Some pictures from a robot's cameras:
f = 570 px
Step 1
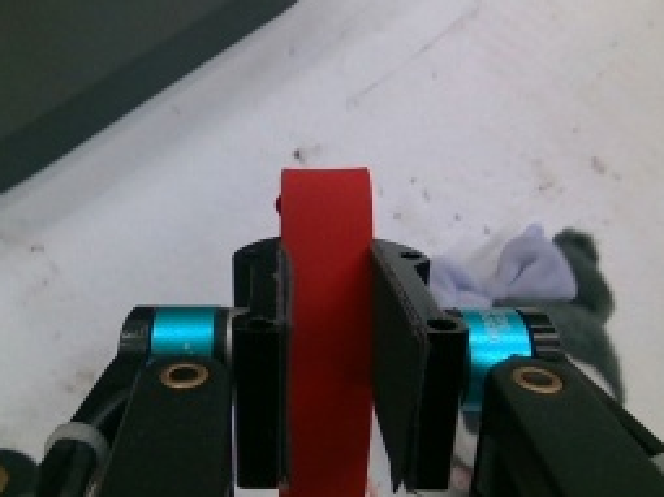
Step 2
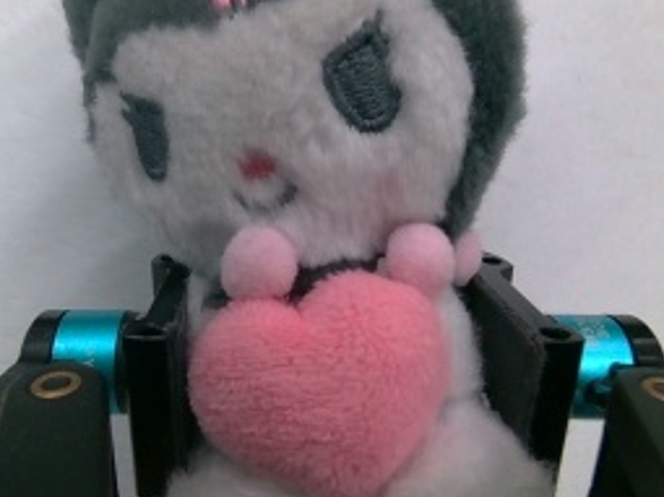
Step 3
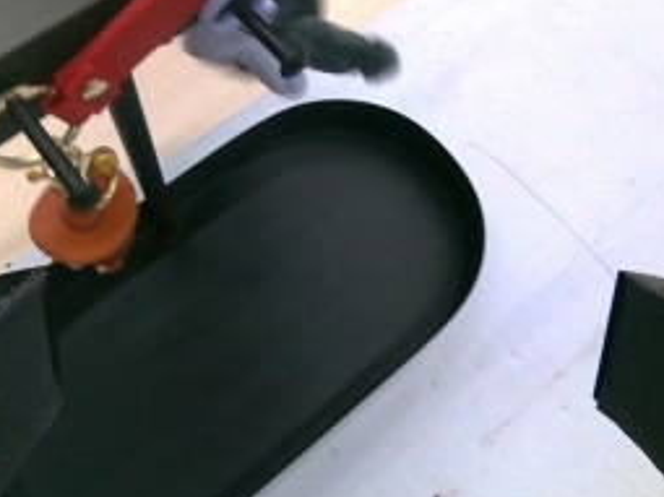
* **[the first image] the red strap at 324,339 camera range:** 101 mm.
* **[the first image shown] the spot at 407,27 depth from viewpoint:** 295 mm.
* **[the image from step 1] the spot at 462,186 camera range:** 263 mm.
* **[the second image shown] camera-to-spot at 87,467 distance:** 54 mm.
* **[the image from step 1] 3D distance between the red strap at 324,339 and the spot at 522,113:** 226 mm.
